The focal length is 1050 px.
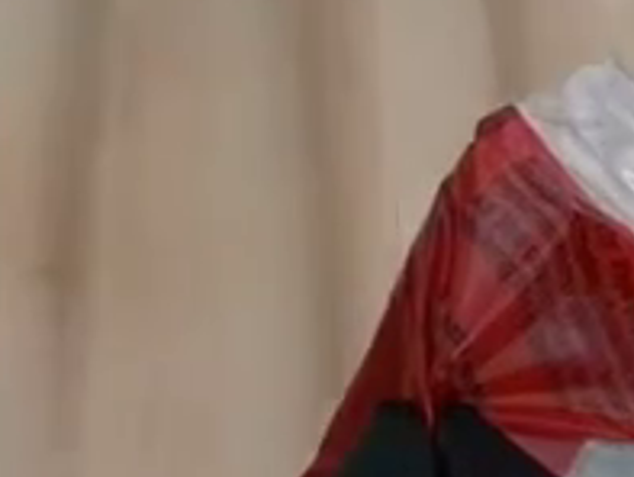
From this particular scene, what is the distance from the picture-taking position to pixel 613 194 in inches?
4.81

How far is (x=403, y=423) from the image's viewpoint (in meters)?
0.099

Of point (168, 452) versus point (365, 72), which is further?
point (365, 72)

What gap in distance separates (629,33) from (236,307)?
0.184m

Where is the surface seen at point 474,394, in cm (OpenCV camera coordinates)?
(1.7, 1.7, 11.3)

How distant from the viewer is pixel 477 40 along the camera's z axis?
14.52 inches

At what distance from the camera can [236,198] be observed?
326mm

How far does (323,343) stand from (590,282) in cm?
20.0

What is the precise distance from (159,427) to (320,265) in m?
0.070

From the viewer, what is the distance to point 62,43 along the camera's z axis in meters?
0.334

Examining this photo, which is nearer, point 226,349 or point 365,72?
point 226,349

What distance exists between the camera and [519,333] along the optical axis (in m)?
0.116

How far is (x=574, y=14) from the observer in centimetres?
38.2

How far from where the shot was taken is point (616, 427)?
4.62 inches

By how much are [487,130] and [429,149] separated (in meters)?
0.227

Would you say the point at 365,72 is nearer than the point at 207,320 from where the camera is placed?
No

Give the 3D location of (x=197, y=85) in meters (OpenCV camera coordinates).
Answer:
(-0.038, -0.049, 0.339)

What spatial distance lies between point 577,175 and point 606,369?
0.023 metres

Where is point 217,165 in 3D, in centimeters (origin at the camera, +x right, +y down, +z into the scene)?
(-3.1, -2.3, 32.9)

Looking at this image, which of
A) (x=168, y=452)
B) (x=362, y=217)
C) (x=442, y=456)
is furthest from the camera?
(x=362, y=217)

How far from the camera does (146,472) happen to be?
0.289 meters

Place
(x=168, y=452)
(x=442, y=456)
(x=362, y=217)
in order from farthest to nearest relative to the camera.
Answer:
1. (x=362, y=217)
2. (x=168, y=452)
3. (x=442, y=456)

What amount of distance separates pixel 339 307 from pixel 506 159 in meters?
0.202
